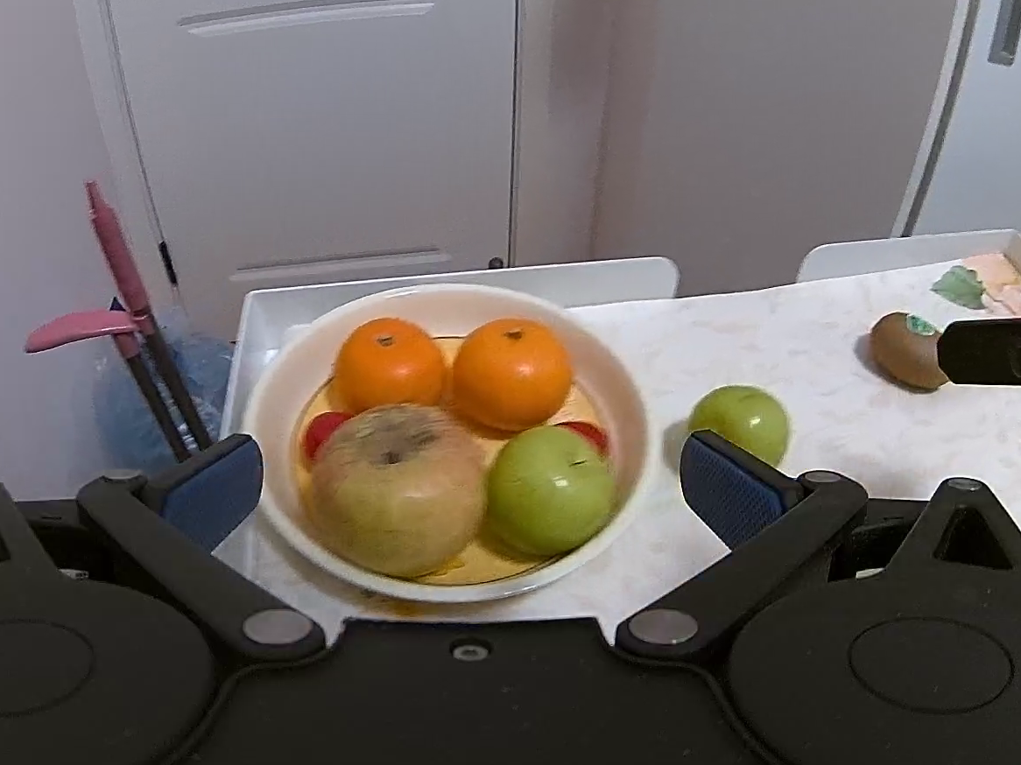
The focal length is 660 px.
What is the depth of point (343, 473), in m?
0.242
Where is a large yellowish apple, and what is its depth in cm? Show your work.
Location: (399, 476)
Endpoints: (310, 491), (485, 491)
Apparent span = 485 − 310 = 175 px
Physical span ≈ 6.9 cm
Depth = focal length × physical span ÷ apparent span = 660 × 6.9 ÷ 175 = 26.0 cm
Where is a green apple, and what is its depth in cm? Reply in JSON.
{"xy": [550, 484], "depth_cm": 25.3}
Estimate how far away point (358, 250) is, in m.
1.400
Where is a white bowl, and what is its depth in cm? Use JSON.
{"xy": [447, 310], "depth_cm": 38.8}
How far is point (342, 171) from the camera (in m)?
1.281
